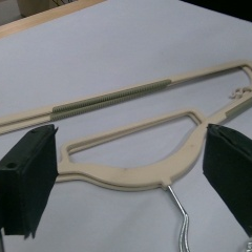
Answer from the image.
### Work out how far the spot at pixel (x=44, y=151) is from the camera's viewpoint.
Approximately 8.4cm.

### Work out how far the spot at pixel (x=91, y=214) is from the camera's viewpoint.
Approximately 18.2cm.

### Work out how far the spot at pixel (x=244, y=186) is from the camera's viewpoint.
Approximately 8.1cm.

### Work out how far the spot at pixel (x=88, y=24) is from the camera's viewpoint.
Approximately 41.5cm.

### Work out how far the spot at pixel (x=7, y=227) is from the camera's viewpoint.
Approximately 6.9cm.

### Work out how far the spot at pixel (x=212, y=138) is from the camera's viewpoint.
Approximately 9.8cm.

